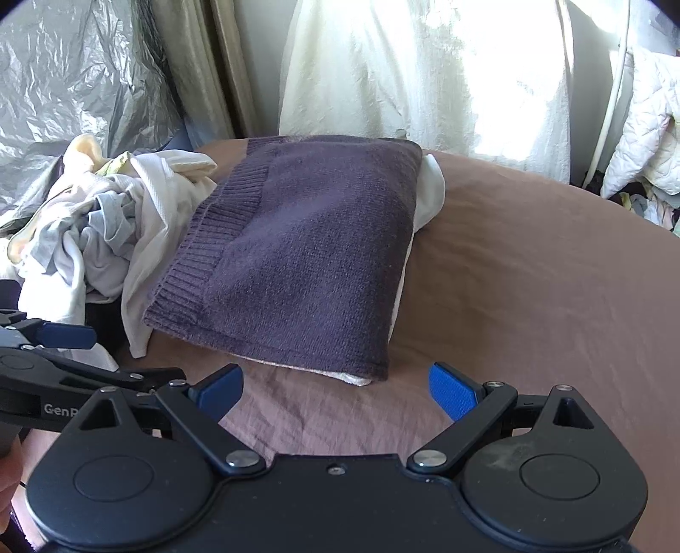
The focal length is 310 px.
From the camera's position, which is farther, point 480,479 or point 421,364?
point 421,364

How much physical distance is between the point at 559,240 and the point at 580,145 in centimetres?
60.4

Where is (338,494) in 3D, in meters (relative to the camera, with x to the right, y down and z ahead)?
(0.001, 0.036, 0.049)

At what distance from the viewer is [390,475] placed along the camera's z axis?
53mm

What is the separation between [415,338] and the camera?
371mm

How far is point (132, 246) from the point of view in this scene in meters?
0.378

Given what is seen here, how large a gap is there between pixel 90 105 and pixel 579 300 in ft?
4.405

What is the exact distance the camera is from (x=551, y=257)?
0.418 m

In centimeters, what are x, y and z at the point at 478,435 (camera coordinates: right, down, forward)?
(3.4, 3.3, 6.3)

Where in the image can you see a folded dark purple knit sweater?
[298, 251]

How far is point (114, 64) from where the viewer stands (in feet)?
2.181

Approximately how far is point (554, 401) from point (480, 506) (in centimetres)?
5.0

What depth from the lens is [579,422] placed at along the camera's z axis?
0.213 feet

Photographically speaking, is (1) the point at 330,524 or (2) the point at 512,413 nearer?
(1) the point at 330,524

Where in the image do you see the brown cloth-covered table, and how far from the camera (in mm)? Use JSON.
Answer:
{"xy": [531, 277], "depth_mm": 402}

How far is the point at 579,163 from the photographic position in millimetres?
735

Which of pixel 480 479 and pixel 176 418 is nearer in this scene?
pixel 480 479

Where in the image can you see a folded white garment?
(429,192)

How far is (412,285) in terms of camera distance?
420mm

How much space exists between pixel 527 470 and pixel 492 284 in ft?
1.315
